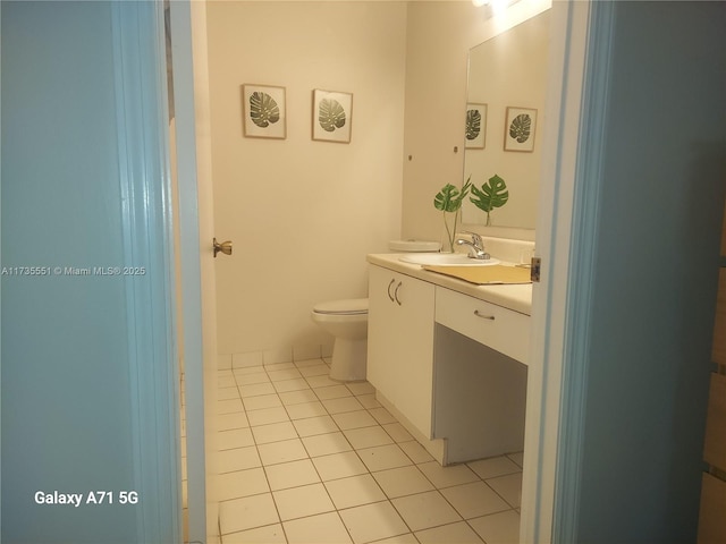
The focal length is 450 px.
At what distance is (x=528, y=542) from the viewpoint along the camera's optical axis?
106cm

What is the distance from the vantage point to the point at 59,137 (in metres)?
0.69

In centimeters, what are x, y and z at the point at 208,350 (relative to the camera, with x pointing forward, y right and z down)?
(113, -39, 20)

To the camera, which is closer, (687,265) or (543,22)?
(687,265)

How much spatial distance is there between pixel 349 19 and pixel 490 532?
2.86 metres

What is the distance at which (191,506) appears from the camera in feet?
3.07

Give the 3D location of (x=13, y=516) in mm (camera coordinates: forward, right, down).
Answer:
(745, -580, 405)

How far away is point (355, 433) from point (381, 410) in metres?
0.29

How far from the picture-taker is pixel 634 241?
0.96 meters

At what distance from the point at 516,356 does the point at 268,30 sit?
2.45 metres

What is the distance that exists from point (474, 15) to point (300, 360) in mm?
2289

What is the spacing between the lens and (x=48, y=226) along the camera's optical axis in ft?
2.29

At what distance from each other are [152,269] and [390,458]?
144cm

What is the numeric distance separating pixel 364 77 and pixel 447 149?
0.84 meters

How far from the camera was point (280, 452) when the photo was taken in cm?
189

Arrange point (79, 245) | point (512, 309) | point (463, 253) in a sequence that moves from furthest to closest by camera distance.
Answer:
point (463, 253) > point (512, 309) > point (79, 245)

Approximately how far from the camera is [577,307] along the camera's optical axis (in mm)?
934

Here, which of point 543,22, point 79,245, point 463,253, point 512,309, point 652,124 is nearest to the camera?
point 79,245

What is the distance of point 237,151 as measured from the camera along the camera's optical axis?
2.74 metres

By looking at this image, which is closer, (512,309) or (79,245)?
(79,245)

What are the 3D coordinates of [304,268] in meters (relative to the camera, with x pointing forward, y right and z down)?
(2.98, -0.39, -0.03)

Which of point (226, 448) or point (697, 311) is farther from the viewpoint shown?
point (226, 448)

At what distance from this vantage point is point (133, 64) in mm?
699
